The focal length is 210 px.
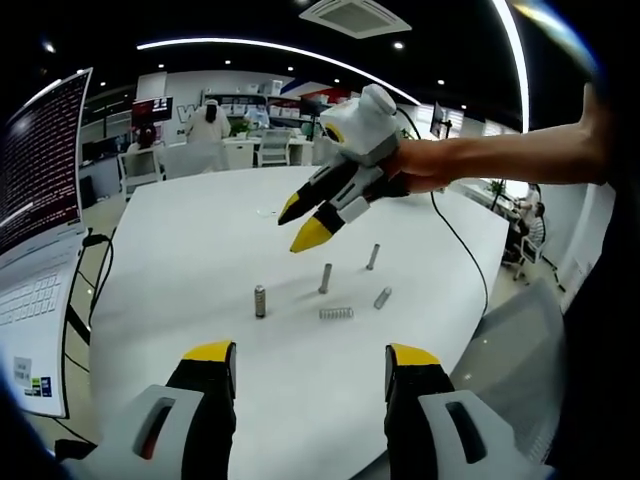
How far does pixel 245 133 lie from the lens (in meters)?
3.109

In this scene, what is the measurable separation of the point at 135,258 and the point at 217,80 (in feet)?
19.851

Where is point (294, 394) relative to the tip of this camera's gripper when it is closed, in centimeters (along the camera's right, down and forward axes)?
(-2.8, 11.3, 9.1)

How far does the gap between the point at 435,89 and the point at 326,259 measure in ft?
20.234

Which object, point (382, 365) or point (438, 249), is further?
point (438, 249)

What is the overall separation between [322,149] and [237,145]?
4.616ft

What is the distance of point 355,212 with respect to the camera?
21.3 centimetres

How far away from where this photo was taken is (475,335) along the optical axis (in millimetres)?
332

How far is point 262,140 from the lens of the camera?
2.704 metres

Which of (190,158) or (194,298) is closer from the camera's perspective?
(194,298)

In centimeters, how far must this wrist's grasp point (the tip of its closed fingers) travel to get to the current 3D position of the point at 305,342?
17.4

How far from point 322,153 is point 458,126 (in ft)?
14.074

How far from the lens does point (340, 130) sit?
0.617 ft

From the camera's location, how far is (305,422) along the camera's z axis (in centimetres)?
17.7

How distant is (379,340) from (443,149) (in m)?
0.278

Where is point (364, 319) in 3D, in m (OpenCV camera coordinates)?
(0.080, 0.113, 0.321)

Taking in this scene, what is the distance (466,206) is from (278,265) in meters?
1.444

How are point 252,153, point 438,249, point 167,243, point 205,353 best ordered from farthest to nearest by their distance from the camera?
point 252,153, point 438,249, point 167,243, point 205,353

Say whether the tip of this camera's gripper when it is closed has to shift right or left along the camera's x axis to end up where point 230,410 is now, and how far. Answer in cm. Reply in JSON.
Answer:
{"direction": "left", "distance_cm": 3.8}

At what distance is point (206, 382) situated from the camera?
6.3cm

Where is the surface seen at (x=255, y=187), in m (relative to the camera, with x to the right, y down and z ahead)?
(-0.242, -0.252, 0.810)

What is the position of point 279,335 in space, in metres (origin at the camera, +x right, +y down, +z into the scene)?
(-0.050, 0.121, 0.277)

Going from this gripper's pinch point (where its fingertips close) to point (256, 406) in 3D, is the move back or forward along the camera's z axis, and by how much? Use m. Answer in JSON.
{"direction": "forward", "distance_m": 0.070}

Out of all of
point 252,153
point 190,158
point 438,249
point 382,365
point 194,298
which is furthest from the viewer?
point 252,153

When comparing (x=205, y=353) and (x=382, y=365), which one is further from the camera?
(x=382, y=365)

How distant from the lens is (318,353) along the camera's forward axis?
0.261 metres

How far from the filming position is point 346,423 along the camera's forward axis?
17.9 cm
